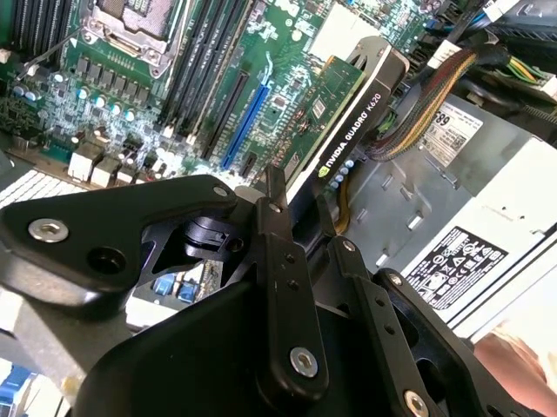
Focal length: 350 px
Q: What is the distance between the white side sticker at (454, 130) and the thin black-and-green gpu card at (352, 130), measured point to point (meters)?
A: About 0.160 meters
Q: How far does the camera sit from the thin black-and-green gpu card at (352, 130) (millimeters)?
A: About 128 millimeters
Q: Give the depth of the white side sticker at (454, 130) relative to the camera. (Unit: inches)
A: About 9.8 inches
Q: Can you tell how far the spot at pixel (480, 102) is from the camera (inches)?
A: About 12.3 inches
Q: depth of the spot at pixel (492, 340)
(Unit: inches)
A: About 33.2 inches
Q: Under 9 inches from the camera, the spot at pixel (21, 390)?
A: No
